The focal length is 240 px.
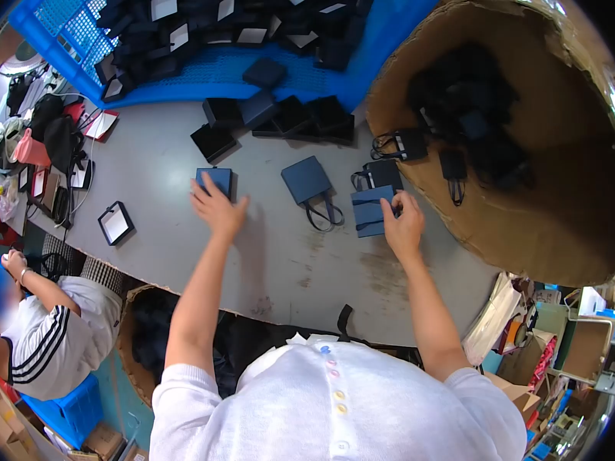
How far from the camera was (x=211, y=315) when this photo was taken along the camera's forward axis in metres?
0.361

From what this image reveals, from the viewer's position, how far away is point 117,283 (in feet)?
2.077

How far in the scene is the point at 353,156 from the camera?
0.617 m

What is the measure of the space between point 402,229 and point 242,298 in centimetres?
39.4

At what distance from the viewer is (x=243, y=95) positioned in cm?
52.2

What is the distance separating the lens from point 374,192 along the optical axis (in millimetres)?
460

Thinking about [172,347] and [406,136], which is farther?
[406,136]

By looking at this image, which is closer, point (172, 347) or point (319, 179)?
point (172, 347)

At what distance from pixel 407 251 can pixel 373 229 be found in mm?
93

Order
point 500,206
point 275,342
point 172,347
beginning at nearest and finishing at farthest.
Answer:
point 172,347, point 275,342, point 500,206

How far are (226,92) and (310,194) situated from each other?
35.5 centimetres

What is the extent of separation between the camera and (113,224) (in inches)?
18.72

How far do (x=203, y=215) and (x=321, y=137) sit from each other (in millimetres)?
341

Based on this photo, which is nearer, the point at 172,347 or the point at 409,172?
the point at 172,347

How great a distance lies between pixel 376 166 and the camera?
59.7 centimetres

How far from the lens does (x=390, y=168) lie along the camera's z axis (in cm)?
61.2

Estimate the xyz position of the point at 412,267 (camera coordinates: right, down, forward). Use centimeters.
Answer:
(18.5, 6.3, 38.6)

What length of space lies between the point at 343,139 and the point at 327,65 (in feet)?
0.875

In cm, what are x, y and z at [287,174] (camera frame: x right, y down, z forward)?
(-4.7, -13.3, 55.8)

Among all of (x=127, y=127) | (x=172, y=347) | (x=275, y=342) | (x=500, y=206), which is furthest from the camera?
(x=500, y=206)

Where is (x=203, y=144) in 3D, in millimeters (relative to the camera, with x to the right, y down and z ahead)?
(-255, -215, 520)

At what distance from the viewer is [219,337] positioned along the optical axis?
0.801m

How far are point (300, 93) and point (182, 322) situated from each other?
0.610m
